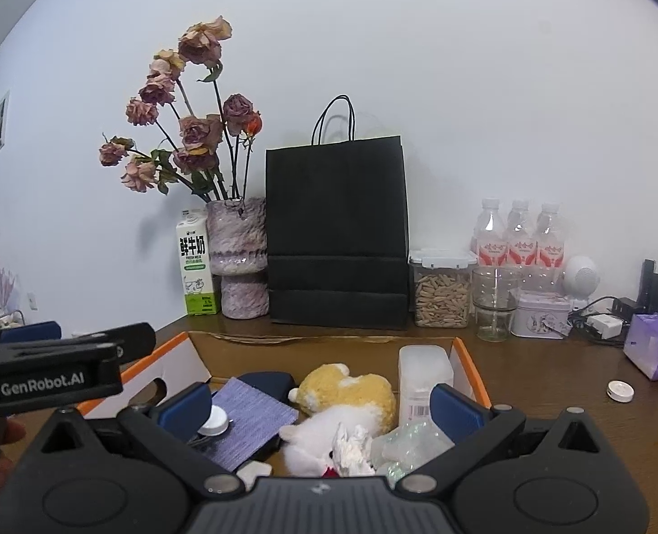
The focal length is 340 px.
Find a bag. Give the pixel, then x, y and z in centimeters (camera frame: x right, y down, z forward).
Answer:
(337, 233), at (1.5, -5.8, 58.7)

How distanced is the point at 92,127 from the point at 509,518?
1271 mm

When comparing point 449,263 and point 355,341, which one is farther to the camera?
point 449,263

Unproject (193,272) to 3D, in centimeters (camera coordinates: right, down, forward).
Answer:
(-29.8, 0.8, 70.1)

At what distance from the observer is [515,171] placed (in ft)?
1.893

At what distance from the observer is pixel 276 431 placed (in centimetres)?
26.0

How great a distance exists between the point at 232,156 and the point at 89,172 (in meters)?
0.706

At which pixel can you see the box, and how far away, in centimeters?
[468, 368], 27.9 centimeters

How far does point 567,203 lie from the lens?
0.552 metres

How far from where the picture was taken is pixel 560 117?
1.711ft

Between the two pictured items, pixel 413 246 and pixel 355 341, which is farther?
pixel 413 246

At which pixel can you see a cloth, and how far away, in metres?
(253, 416), 0.278 metres

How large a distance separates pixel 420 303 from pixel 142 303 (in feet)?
2.622

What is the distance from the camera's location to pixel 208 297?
27.98 inches

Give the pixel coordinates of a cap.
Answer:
(620, 391)

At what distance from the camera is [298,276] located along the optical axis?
0.619m

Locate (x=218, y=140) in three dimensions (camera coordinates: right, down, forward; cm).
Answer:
(-19.4, -23.0, 54.7)

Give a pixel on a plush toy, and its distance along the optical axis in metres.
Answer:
(348, 389), 0.284 metres

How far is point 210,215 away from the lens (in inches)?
25.25

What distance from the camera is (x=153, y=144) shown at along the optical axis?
79.4cm

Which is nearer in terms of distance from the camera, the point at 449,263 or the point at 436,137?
the point at 449,263

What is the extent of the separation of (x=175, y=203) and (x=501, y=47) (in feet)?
2.822
